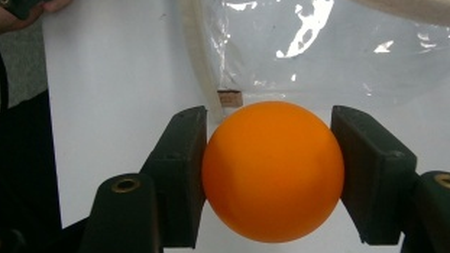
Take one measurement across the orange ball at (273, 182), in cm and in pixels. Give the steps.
True size ~ 4.3 cm
Edges: (273, 101), (273, 242)
Size in pixels = 242 - 101 = 141 px
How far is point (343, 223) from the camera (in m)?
0.26
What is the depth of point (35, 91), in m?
1.12
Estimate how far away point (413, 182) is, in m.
0.08
